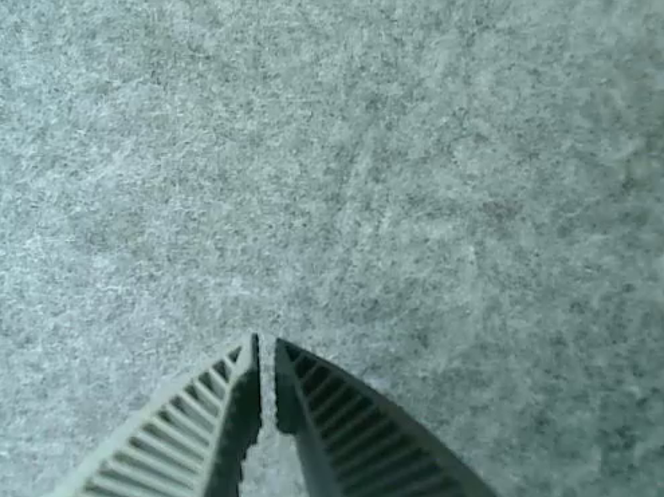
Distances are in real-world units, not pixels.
Q: Measure the straight-line distance from the point at (82,385) to the point at (631,290). Use a full sentence.
A: The 3D distance between the point at (82,385) and the point at (631,290) comes to 0.15 m.
Q: Tell me how far into the scene the point at (519,150) sits, measured from the camera. Use a full sentence.
A: The depth of the point at (519,150) is 0.16 m.
Q: Compute the depth of the point at (239,236) in camera coordinates. Use a full sentence.
A: The camera is separated from the point at (239,236) by 0.17 m.
Q: Give the depth of the point at (487,365) relative to the camera. Use a full sentence.
A: The camera sees the point at (487,365) at a depth of 0.15 m.
Q: In this picture, how far from the camera is the point at (631,290)? Use a full sentence.
A: The distance between the camera and the point at (631,290) comes out to 0.15 m.
